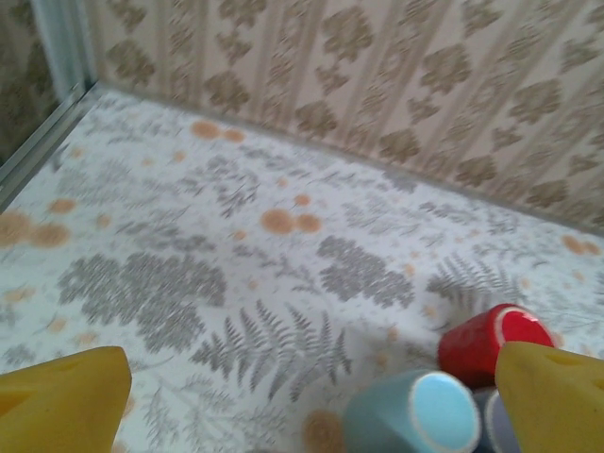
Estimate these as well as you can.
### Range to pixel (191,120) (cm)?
52.7 cm.

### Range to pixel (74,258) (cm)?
36.1 cm.

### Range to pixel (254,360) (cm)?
35.1 cm.

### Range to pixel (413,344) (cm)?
40.9 cm.

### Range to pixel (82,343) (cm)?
31.8 cm.

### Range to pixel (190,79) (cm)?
54.4 cm.

